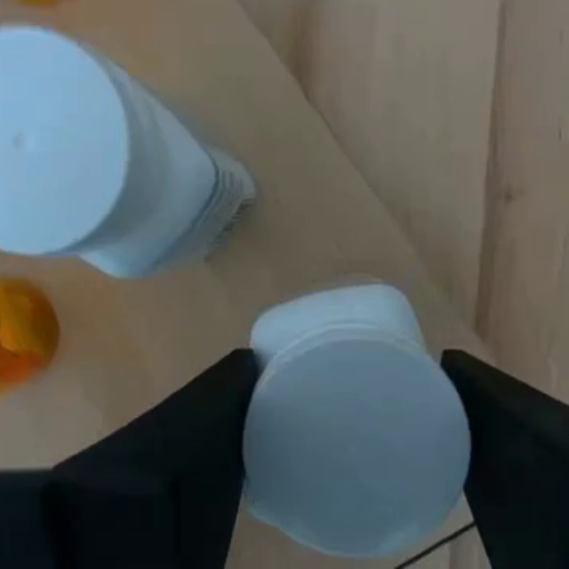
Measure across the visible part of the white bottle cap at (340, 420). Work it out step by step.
Real size ≈ 3.7 cm
Opposite edges: (247, 420), (467, 420)
Apparent size = 467 - 247 = 220 px
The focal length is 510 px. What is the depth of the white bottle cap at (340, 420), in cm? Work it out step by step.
Distance from the camera = focal length · real size / apparent size = 510 · 3.7 / 220 = 8.6 cm
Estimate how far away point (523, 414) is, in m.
0.076
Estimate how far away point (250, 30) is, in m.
0.163
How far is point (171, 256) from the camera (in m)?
0.120
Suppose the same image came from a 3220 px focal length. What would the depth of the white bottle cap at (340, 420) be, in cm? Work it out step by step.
Distance from the camera = focal length · real size / apparent size = 3220 · 3.7 / 220 = 54.2 cm
